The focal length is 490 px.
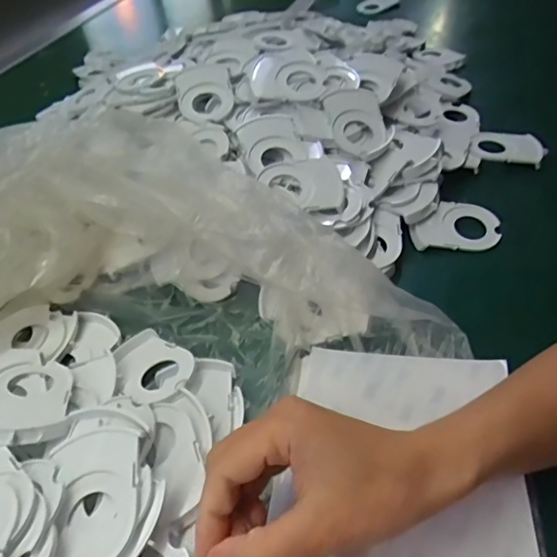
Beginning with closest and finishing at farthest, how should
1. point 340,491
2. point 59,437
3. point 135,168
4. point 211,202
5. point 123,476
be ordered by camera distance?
point 340,491
point 123,476
point 59,437
point 211,202
point 135,168

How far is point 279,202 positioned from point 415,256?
13.9 cm

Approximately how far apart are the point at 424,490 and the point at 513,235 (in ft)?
0.986

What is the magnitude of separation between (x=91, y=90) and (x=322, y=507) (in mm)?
564

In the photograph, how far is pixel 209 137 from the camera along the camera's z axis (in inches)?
18.29

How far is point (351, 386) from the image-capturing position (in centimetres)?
34.8

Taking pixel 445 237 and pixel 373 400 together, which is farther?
pixel 445 237

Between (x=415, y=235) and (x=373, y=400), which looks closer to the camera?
(x=373, y=400)

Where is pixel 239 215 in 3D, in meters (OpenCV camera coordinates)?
(-0.030, -0.048, 0.376)

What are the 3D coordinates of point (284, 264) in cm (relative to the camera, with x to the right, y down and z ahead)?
(0.4, -1.0, 37.2)

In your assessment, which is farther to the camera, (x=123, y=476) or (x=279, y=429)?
(x=123, y=476)

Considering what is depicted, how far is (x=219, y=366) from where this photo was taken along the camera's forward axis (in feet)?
1.220

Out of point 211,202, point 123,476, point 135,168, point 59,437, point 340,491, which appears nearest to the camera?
point 340,491

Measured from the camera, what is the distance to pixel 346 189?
1.447 ft

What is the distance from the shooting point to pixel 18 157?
15.00 inches

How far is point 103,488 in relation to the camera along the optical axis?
285mm

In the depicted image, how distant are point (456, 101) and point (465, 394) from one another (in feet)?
1.377

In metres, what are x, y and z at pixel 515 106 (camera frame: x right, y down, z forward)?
(0.334, -0.244, 0.695)

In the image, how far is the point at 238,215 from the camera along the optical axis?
1.231ft

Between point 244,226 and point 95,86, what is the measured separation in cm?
35.9

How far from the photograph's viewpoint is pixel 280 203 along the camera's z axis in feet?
1.301

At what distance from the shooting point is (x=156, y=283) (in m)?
0.441

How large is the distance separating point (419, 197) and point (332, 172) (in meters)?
0.087
